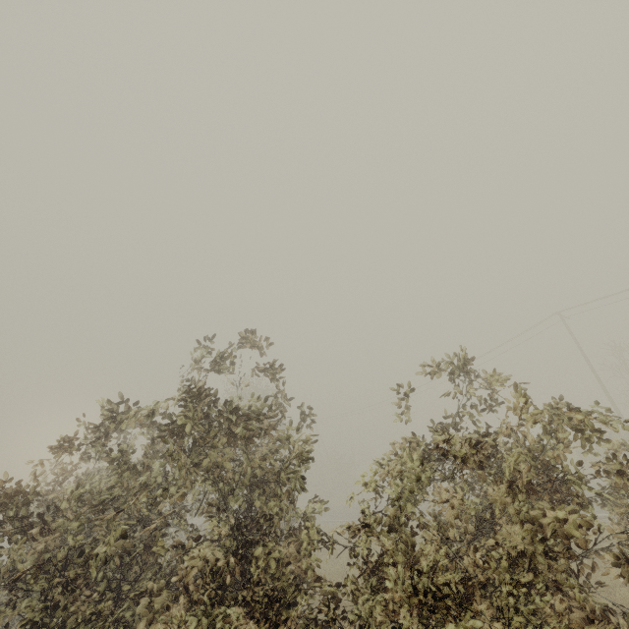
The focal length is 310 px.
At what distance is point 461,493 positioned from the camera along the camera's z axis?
3.14 meters

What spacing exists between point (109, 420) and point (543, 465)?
22.0 ft

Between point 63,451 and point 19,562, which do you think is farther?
point 63,451

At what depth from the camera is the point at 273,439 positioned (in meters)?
5.89

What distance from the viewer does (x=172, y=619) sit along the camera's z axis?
3.68m

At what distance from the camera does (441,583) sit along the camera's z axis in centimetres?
273

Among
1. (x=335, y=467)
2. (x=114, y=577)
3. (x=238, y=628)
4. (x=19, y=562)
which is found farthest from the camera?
(x=335, y=467)

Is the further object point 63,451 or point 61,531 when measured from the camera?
point 63,451

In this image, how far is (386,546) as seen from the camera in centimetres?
298

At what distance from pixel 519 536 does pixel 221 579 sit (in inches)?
138

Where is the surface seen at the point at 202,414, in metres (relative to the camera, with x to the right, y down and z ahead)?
(-1.83, 1.63, 5.15)

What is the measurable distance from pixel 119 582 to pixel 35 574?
141 centimetres

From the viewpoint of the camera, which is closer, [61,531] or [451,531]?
[451,531]

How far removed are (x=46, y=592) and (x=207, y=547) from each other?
2466 mm

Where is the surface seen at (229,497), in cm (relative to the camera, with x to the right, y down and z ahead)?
(-134, 289, 496)

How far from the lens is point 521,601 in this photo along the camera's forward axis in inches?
102

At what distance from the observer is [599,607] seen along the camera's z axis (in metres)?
3.48

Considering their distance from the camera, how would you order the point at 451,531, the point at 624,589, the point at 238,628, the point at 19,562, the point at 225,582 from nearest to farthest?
the point at 451,531 → the point at 238,628 → the point at 225,582 → the point at 19,562 → the point at 624,589

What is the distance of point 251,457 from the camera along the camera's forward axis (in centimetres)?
553

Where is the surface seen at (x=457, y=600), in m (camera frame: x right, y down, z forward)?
(1.29, 2.57, 2.83)

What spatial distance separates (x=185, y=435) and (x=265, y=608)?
107 inches

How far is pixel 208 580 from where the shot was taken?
4207 mm
